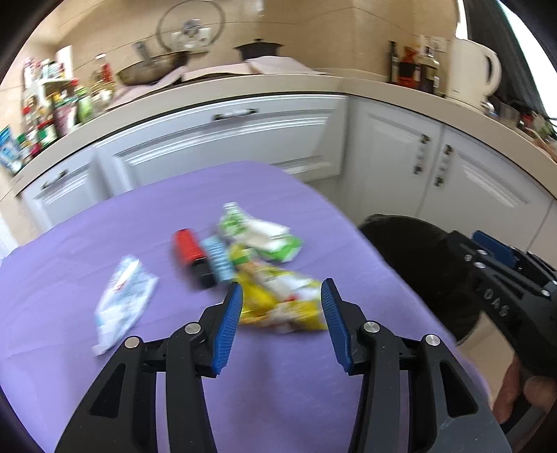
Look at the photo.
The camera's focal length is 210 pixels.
Question: In three-dimensional space, how far apart are the purple tablecloth near <278, 383> and the point at <188, 318>? Reply in plain English.
Answer: It comes to 9.0 cm.

Question: Find a yellow wrapper and give the pixel.
Answer: <282, 299>

